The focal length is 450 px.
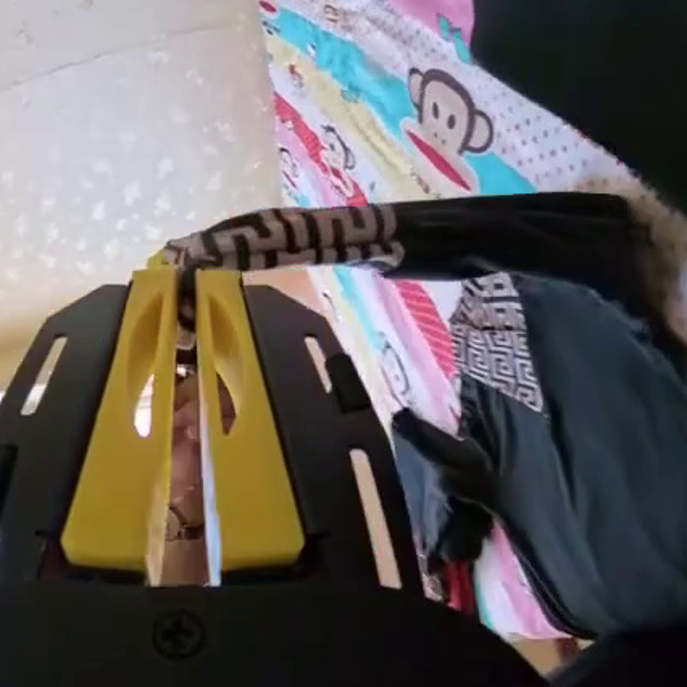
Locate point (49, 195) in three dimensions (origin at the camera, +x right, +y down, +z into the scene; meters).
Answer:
(-1.298, -0.667, 1.652)

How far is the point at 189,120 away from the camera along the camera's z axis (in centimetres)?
164.0

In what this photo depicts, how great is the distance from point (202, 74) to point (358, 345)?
1.19m

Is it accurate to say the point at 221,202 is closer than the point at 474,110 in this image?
No

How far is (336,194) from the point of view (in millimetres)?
1392

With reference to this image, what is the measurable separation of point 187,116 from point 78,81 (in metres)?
0.48

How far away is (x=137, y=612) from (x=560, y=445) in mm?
703

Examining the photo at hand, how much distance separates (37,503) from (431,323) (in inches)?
39.09

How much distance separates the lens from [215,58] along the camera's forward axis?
4.822 ft

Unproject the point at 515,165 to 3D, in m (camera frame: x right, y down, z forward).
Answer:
(0.255, -0.233, 0.608)

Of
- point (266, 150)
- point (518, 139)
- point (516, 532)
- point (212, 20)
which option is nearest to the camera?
point (518, 139)

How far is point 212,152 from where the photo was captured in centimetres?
180.9

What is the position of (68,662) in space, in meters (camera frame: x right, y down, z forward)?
(-0.027, 0.039, 0.039)

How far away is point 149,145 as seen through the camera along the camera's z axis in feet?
5.46

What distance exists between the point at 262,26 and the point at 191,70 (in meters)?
0.33

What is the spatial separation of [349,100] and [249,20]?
0.77 metres

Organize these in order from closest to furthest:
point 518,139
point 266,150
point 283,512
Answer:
point 283,512 → point 518,139 → point 266,150

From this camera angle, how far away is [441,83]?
0.68 meters

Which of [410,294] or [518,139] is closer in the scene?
[518,139]

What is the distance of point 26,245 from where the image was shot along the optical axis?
1814 mm

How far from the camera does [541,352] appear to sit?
0.64 metres

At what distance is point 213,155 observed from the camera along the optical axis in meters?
1.83

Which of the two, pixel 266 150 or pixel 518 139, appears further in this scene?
pixel 266 150
